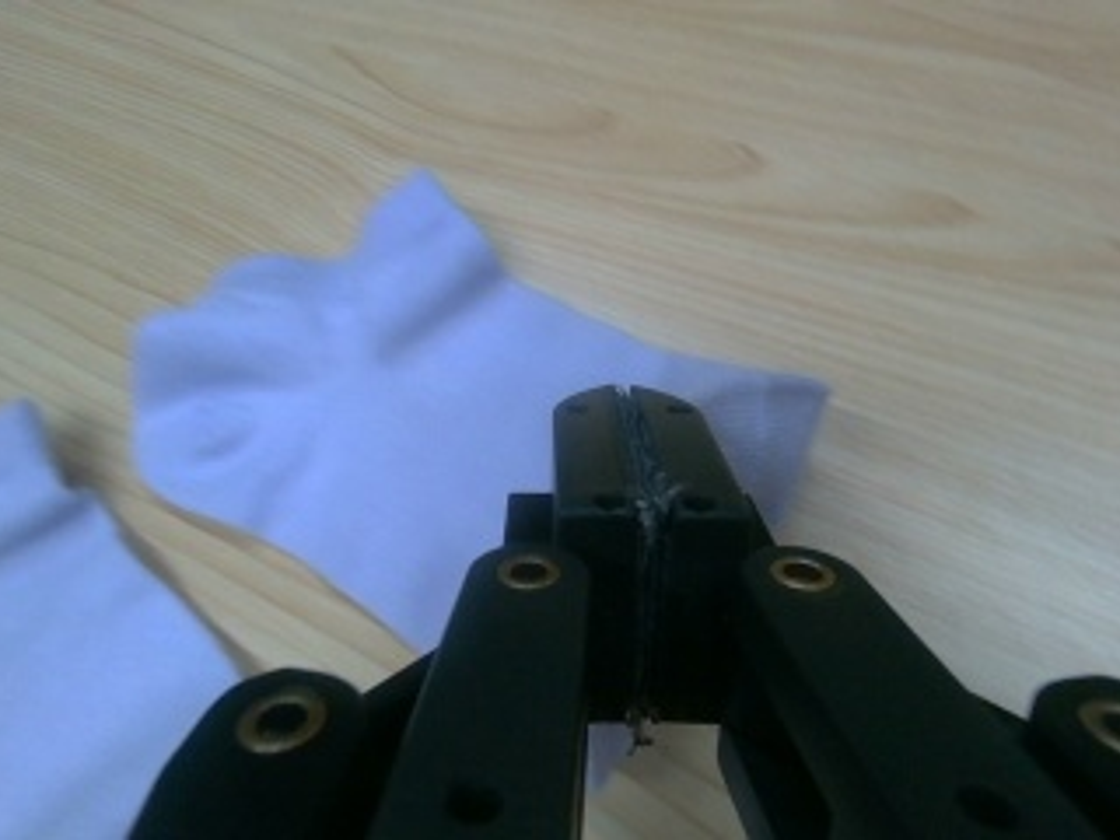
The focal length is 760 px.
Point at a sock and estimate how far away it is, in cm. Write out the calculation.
Location: (351, 383)
Opposite edges: (363, 604), (531, 289)
Apparent size = √((531 − 363)² + (604 − 289)²) = 357 px
True size ≈ 8.1 cm
Depth = focal length × true size ÷ apparent size = 760 × 8.1 ÷ 357 = 17.2 cm
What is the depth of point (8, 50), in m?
0.27
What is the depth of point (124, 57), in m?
0.26
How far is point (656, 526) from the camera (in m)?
0.08
